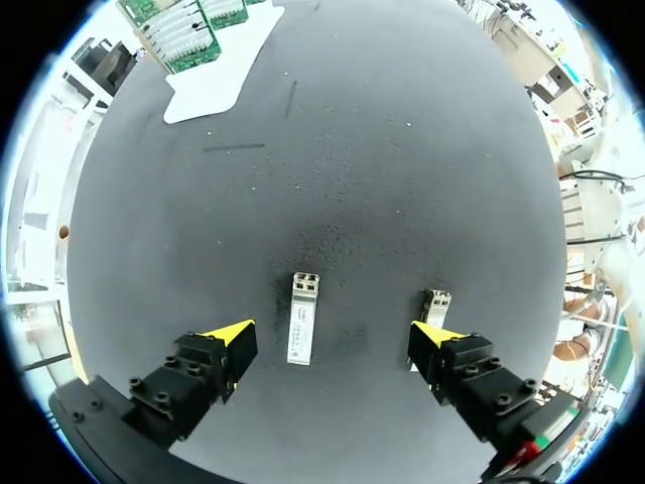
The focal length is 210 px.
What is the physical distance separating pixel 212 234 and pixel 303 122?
0.326ft

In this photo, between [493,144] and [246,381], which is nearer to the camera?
[246,381]

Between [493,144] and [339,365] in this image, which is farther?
[493,144]

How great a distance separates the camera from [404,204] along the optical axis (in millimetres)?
129

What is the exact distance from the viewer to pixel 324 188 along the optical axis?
12.7cm

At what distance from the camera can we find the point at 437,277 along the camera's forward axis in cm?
12.5

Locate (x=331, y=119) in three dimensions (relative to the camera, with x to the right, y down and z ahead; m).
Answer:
(-0.001, -0.091, 0.132)

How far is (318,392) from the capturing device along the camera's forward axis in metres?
0.12

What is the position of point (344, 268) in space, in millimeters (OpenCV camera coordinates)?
(7, 13, 123)

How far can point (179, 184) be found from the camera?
125mm

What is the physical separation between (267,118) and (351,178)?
3.11 inches

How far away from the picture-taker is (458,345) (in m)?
0.07

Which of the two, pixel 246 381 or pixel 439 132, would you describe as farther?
pixel 439 132

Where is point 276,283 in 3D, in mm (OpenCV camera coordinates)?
(-33, 22, 121)

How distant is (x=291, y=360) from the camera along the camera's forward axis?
11.3 cm

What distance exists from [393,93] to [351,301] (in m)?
0.17

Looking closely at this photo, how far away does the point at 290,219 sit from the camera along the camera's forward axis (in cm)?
12.5

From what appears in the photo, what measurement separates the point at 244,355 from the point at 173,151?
0.539 ft

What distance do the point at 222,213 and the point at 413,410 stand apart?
0.20 m

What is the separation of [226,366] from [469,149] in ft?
0.69

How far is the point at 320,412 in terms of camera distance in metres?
0.11
